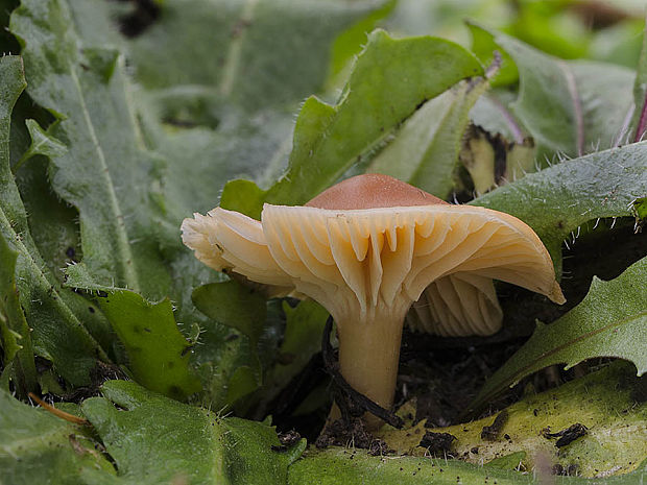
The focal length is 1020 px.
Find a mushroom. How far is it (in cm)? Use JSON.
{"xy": [379, 265], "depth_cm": 11.9}
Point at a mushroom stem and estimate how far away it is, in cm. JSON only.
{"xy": [372, 358], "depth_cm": 13.0}
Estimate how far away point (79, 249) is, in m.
0.14
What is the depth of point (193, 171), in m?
0.18
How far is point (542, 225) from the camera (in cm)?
13.0
